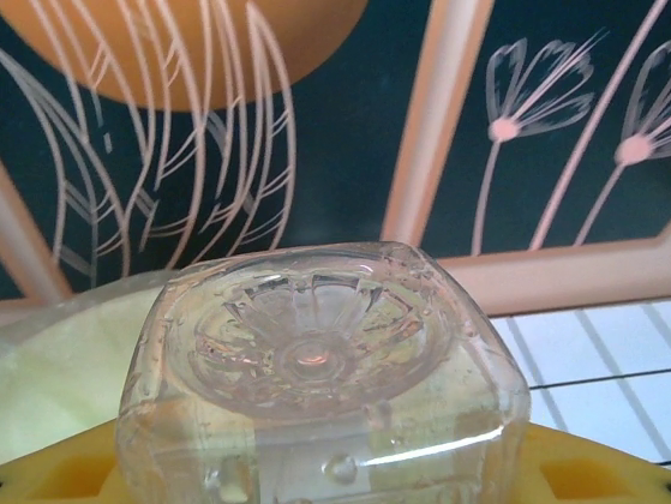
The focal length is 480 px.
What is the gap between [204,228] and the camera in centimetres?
42.4

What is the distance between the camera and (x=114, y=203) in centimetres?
38.4

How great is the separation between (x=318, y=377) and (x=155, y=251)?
0.393 metres

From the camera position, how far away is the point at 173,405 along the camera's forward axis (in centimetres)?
7.5

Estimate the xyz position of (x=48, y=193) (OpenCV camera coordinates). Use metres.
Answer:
(-0.226, -0.046, 0.365)

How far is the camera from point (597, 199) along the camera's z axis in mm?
502

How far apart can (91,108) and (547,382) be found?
543mm

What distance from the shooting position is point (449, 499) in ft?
0.224

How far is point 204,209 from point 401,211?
18.3 centimetres

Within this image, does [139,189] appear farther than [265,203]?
No

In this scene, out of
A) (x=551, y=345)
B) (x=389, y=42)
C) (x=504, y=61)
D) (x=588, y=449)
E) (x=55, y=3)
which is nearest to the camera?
(x=588, y=449)

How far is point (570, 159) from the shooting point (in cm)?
45.0

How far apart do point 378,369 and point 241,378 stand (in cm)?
2.3

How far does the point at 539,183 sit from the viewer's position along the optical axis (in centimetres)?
46.5

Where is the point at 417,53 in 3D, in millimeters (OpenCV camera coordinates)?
(58, -141, 341)

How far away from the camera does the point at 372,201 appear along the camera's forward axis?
441 millimetres

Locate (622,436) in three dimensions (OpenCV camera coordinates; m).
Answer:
(0.314, 0.202, 0.522)

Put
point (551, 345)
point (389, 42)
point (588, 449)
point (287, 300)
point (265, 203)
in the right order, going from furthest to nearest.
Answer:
point (551, 345), point (265, 203), point (389, 42), point (287, 300), point (588, 449)

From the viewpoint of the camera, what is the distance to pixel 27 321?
22.2 centimetres

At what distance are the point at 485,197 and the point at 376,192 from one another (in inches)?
4.47

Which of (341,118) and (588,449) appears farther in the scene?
(341,118)

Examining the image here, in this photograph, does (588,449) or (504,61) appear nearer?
(588,449)

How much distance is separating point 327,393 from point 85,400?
0.744 feet
